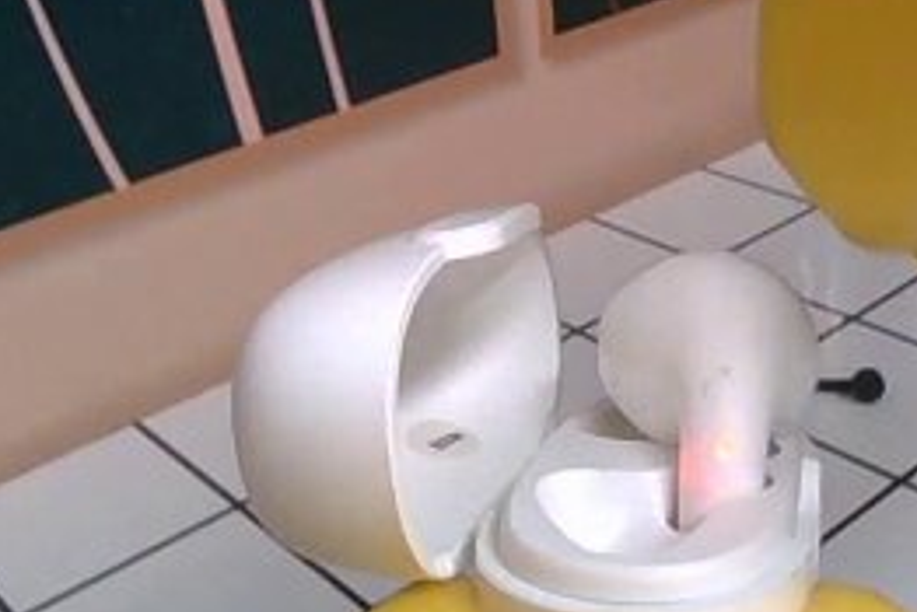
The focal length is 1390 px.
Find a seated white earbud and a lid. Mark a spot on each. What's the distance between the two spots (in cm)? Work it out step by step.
Seated white earbud: pixel (708, 351), depth ≈ 9.8 cm
Lid: pixel (442, 393), depth ≈ 9.4 cm
Gap across the image ≈ 1.9 cm
Depth gap = 9.8 - 9.4 = 0.4 cm
Total distance = √(gap across the image² + depth gap²) = √(1.9² + 0.4²) = 1.9 cm
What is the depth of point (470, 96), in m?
0.782
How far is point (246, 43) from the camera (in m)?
0.673
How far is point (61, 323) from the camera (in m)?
0.637
